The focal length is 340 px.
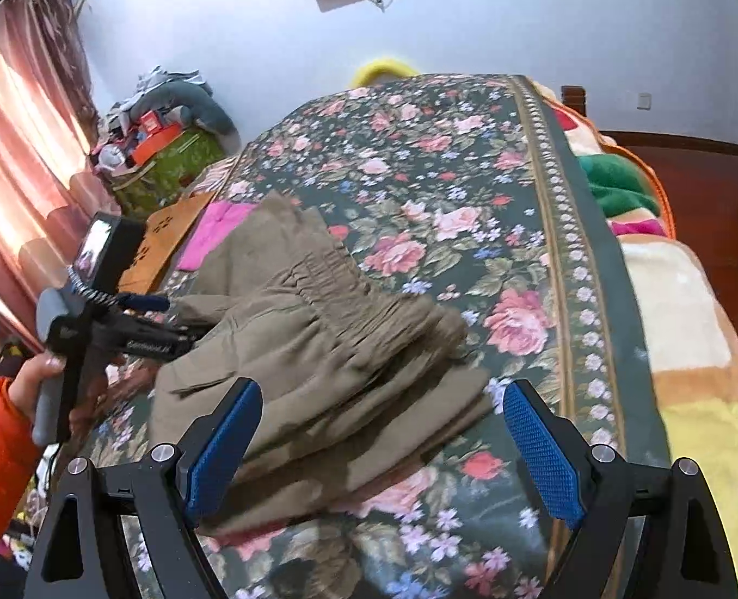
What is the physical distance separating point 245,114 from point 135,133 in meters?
0.652

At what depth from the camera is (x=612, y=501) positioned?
48 mm

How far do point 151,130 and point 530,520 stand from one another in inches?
73.56

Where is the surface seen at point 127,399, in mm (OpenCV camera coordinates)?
(-206, 84, 223)

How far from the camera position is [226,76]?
1.341 metres

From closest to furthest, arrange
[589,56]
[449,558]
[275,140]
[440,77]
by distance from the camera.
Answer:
1. [449,558]
2. [440,77]
3. [275,140]
4. [589,56]

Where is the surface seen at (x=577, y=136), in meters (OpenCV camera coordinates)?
(0.292, -0.231, 0.369)

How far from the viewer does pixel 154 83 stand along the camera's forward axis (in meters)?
1.223

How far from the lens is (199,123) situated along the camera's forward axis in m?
1.443

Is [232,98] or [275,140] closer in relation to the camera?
[275,140]

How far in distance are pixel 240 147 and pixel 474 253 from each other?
1802 mm

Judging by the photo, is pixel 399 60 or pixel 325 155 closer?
pixel 325 155

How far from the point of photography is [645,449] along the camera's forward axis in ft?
0.388

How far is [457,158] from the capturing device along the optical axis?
458 mm

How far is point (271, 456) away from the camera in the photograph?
12.6 cm

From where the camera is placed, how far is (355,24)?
1092mm

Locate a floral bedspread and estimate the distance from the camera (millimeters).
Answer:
[445, 198], 396 millimeters

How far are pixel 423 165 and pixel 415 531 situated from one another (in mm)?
459
